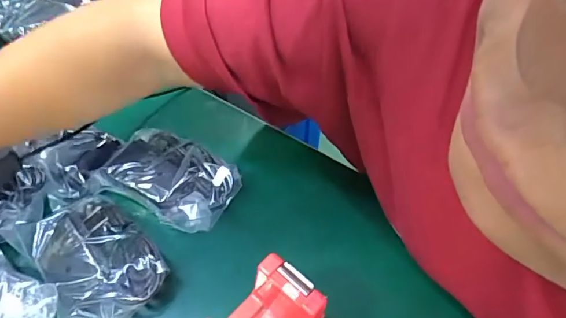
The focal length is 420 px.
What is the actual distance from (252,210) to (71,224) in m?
0.148

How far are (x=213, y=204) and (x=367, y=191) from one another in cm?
13.7

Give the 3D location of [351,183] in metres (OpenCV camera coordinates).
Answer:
(0.062, 0.023, 0.390)

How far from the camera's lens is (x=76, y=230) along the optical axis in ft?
1.071

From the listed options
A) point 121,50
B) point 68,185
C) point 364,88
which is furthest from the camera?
point 68,185

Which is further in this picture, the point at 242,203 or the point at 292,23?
the point at 242,203

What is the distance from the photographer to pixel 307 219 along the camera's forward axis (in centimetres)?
38.0

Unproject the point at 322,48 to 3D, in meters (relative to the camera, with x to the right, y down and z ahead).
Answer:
(0.024, -0.066, 0.254)

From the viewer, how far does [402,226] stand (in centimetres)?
30.7

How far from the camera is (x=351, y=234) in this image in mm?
365

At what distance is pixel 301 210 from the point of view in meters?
0.385

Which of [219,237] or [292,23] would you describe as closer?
[292,23]

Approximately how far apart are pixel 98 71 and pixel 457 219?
0.265 m

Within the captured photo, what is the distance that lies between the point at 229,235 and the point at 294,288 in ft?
0.404

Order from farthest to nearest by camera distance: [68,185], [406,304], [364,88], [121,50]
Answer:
[68,185]
[406,304]
[121,50]
[364,88]

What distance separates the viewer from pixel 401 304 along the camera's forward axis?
32.8 cm

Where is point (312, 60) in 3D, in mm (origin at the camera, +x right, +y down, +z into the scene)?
(18, -61, 263)

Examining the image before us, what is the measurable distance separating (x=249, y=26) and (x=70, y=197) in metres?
0.220

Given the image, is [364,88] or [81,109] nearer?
[364,88]

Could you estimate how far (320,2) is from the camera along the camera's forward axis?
0.234 meters

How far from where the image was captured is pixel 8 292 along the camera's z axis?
30.4 cm

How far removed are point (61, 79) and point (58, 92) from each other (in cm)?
1.1

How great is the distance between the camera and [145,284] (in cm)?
31.4
